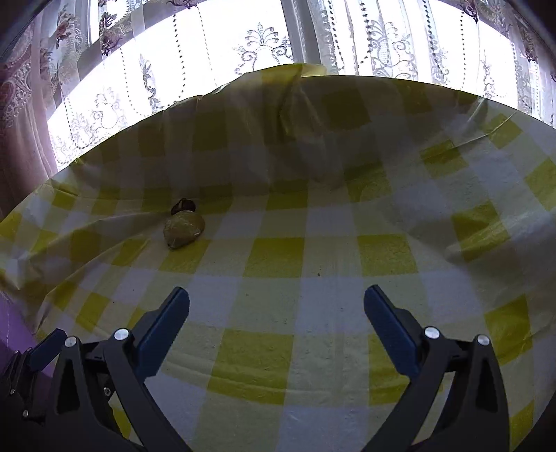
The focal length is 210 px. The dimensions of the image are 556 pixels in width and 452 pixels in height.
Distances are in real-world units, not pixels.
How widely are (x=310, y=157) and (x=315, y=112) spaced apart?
67 millimetres

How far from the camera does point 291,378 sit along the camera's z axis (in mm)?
121

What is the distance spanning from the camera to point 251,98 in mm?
259

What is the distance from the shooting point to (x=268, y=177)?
31.0cm

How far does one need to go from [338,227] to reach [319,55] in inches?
12.49

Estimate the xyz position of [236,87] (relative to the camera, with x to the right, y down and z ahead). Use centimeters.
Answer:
(-5.6, -19.7, 24.9)

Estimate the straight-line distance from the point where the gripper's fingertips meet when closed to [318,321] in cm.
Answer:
5.3

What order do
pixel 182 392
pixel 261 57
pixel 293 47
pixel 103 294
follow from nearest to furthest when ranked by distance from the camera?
pixel 182 392 → pixel 103 294 → pixel 293 47 → pixel 261 57

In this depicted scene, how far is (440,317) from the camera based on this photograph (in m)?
0.125

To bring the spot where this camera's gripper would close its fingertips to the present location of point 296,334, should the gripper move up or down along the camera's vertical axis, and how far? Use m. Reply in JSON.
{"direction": "down", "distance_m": 0.043}

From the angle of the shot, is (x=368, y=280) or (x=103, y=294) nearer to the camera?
(x=368, y=280)

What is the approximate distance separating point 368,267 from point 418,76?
32.8cm

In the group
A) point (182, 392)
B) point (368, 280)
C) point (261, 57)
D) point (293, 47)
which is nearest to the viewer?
point (182, 392)

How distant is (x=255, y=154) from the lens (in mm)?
297

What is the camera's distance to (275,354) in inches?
5.43

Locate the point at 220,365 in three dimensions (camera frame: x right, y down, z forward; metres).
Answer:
(-0.043, 0.103, 0.135)

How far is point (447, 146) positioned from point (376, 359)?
10.55 inches

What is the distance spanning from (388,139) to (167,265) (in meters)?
0.332

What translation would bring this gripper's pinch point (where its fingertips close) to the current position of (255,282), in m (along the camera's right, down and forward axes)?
(-0.021, 0.014, 0.067)

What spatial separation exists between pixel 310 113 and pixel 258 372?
11.92 inches

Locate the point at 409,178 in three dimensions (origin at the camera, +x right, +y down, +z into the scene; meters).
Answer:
(0.166, -0.064, 0.228)

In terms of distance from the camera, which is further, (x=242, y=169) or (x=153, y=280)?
(x=242, y=169)

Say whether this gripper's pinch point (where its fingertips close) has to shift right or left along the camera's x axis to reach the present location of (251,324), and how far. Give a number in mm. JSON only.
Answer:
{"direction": "left", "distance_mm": 22}

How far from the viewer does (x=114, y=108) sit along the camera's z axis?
0.997 feet

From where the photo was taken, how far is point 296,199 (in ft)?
0.972

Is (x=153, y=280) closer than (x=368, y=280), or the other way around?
(x=368, y=280)

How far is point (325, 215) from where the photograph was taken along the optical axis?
25.8 centimetres
